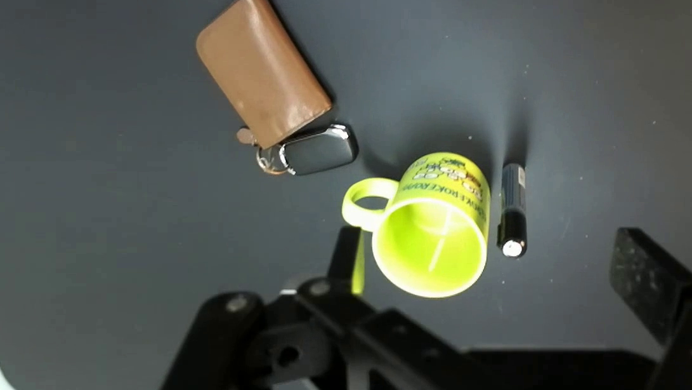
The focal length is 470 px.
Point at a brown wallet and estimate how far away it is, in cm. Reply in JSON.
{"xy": [261, 73], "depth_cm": 39.2}
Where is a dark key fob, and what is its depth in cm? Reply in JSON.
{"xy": [320, 150], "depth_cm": 42.5}
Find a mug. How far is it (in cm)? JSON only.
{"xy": [427, 228], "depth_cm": 44.1}
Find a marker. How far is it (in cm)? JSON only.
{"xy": [512, 228], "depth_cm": 30.6}
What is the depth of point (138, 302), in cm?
58.3
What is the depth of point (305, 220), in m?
0.478
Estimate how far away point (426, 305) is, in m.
0.495
